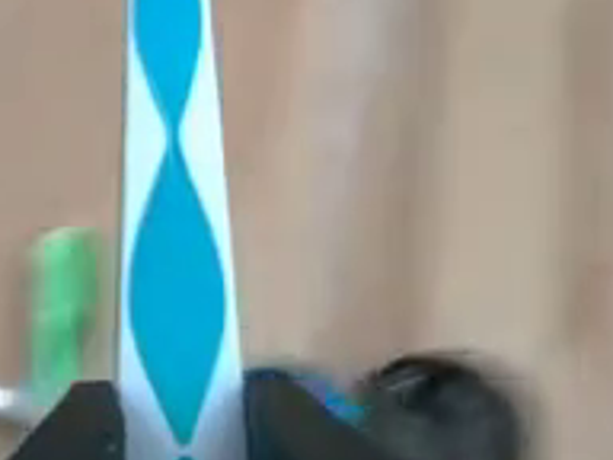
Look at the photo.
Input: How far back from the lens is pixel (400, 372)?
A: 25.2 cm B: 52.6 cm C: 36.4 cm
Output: A
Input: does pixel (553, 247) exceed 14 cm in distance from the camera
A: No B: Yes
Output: B
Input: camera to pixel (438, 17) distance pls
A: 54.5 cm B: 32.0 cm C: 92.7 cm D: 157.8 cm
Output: B
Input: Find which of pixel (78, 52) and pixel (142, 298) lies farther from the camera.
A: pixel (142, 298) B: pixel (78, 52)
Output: B
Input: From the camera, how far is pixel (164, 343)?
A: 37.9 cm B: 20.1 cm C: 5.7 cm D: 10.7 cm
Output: D
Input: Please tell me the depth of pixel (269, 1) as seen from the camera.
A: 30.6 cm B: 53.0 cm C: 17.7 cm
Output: A
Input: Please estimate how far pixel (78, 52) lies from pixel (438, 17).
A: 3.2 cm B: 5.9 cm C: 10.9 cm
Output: C
